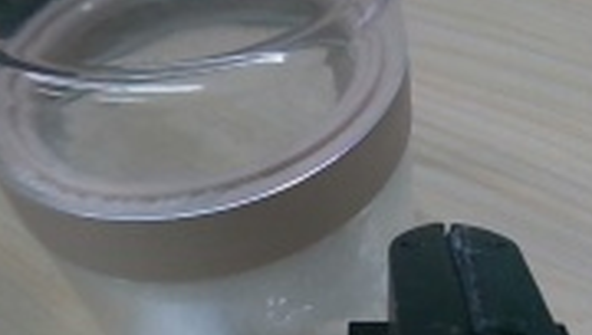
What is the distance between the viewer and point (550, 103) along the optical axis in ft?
0.832

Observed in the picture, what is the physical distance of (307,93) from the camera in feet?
0.410

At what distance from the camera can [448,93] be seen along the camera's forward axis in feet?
0.871

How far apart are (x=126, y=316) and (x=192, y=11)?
0.063 m

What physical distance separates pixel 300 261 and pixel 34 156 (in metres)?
0.049

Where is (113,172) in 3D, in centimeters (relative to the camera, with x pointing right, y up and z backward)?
(-3.0, -0.1, -12.5)

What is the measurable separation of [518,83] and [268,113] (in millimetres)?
168

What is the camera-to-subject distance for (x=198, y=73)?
0.117 m

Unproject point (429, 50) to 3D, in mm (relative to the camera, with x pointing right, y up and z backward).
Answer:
(53, 46, -286)

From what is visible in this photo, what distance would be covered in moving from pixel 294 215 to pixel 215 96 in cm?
2.4

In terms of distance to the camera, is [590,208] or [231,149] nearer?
[231,149]

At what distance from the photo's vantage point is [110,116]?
0.121 meters

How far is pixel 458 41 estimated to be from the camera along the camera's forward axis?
11.32 inches

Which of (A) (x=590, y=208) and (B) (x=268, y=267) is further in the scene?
(A) (x=590, y=208)

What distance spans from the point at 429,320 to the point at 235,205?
0.053 meters

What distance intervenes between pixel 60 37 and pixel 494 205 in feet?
0.452

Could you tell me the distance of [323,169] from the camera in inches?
4.97

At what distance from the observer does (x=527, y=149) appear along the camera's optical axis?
0.782 ft

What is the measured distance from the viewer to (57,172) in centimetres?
12.7

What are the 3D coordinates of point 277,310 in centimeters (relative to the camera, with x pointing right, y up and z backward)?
(-0.3, -2.6, -13.1)
